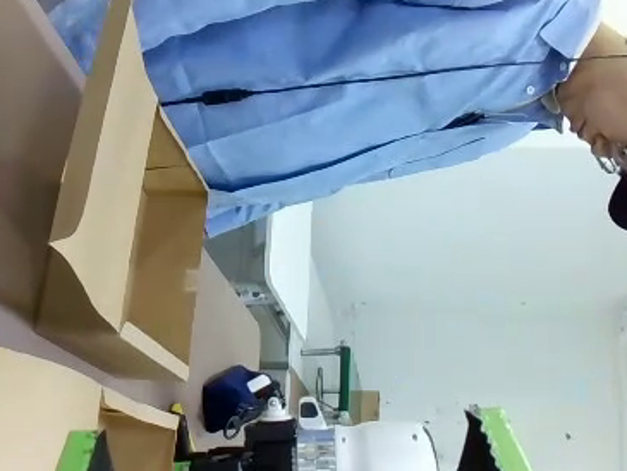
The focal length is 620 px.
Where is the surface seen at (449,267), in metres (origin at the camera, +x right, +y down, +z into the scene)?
(0.800, 0.180, 3.607)

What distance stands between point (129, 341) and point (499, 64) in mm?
528

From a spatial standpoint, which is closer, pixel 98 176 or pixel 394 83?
pixel 98 176

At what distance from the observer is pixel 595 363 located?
346.9cm

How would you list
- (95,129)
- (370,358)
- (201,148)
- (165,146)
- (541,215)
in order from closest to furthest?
1. (95,129)
2. (165,146)
3. (201,148)
4. (541,215)
5. (370,358)

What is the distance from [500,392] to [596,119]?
3.02m

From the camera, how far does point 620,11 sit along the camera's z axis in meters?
2.63

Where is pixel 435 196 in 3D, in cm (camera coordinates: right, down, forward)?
(64.4, -20.6, 324.1)

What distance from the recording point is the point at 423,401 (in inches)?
139.04

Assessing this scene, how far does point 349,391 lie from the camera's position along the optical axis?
223.6 cm

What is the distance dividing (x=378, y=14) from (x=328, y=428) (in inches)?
19.99

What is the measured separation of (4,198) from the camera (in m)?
0.48

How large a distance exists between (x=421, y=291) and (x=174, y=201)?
319.7 centimetres

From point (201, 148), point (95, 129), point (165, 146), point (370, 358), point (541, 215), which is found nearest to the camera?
point (95, 129)

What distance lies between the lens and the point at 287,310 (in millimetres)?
1742

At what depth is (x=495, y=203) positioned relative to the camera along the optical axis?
10.543 ft

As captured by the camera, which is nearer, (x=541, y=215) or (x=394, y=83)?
(x=394, y=83)

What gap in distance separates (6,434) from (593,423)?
3.59 metres

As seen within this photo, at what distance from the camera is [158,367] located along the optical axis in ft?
1.95

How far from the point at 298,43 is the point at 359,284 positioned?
10.471ft

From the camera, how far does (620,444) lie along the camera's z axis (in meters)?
3.18

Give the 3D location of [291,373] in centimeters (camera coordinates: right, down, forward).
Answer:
(-7.4, 47.9, 212.5)

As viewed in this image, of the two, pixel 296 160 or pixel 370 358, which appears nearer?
pixel 296 160
